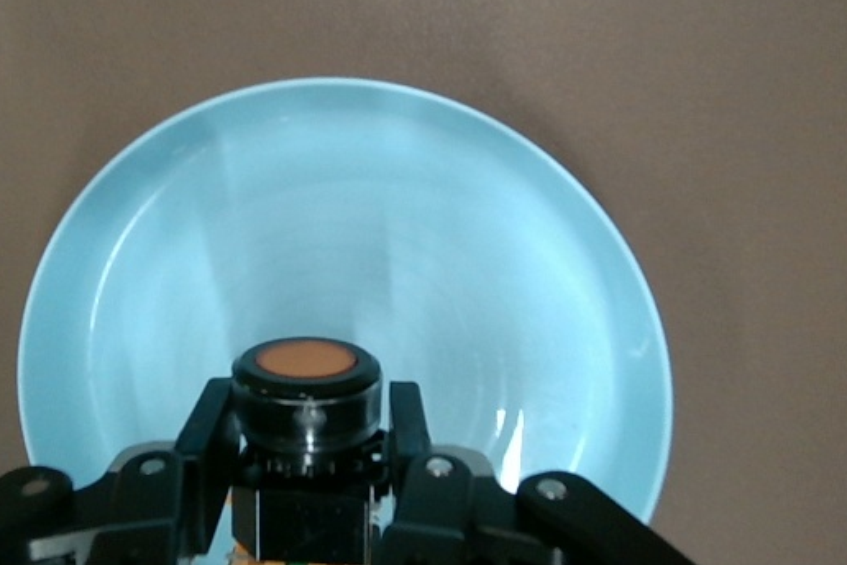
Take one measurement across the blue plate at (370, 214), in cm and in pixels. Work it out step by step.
Physical size ≈ 17.2 cm
Edge pixels: (38, 270), (655, 309)
Size in the image = √((655 − 38)² + (309 − 270)²) = 618 px
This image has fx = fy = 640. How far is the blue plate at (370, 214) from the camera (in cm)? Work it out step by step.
Distance from the camera = focal length × physical size / size in the image = 640 × 17.2 / 618 = 17.8 cm
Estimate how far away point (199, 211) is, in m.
0.191
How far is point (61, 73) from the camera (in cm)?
19.2
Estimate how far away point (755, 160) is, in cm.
18.0
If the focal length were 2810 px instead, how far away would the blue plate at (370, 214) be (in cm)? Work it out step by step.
Distance from the camera = focal length × physical size / size in the image = 2810 × 17.2 / 618 = 78.2 cm
